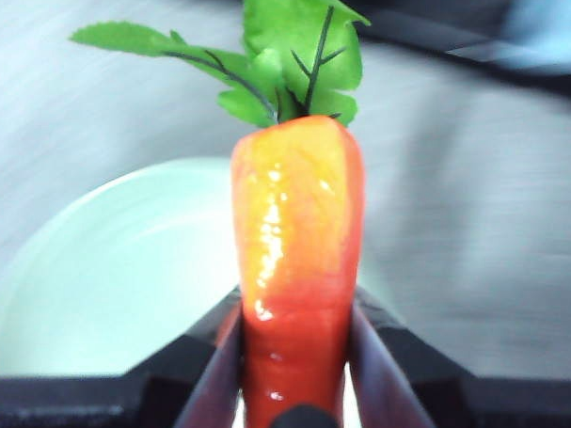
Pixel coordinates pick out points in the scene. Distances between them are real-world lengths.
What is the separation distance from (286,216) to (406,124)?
165mm

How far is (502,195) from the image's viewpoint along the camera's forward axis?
214 millimetres

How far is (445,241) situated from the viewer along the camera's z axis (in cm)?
21.2

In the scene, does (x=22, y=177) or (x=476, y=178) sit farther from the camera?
(x=22, y=177)

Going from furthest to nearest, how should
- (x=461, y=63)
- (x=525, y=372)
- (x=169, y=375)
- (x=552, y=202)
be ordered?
1. (x=461, y=63)
2. (x=552, y=202)
3. (x=525, y=372)
4. (x=169, y=375)

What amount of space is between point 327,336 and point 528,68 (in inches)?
7.79

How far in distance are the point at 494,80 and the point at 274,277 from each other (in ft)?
0.671

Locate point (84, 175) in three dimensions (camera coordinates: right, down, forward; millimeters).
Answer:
(-132, -25, 284)

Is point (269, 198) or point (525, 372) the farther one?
point (525, 372)

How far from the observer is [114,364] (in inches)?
8.95

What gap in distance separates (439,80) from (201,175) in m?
0.153

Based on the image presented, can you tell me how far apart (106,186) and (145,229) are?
0.144 ft

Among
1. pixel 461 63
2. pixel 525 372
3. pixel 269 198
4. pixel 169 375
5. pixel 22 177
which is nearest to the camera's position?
pixel 169 375

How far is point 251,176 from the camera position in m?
0.107

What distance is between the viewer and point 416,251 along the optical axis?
213mm

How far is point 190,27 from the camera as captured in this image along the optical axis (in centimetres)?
31.5

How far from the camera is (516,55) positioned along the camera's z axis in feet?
0.716

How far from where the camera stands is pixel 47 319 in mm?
248

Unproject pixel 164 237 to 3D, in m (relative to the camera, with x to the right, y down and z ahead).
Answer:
(-0.071, 0.014, 0.251)

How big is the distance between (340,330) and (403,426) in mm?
29

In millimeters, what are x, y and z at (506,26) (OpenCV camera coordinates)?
(119, -101, 227)

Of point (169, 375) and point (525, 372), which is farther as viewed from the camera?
point (525, 372)

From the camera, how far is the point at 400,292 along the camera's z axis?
0.207 metres
